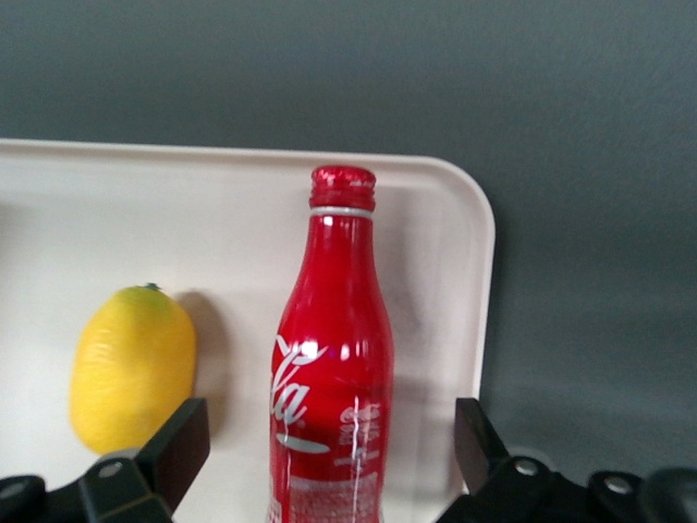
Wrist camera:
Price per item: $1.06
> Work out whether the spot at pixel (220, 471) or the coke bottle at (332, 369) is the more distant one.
the spot at pixel (220, 471)
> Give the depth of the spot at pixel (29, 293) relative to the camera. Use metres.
0.251 m
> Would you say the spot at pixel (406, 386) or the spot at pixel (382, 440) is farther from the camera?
the spot at pixel (406, 386)
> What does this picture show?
It shows a yellow fruit and a red bottle lying on a pale tray, with the black fingers of a gripper in the foreground.
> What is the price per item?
$1.06
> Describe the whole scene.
A light-coloured tray with rounded corners sits on a dark grey-green surface. On it are a yellow lemon-like fruit and a red bottle with white lettering and a red cap. Black gripper fingers reach in from the bottom of the view.
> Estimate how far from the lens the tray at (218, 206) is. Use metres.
0.230 m
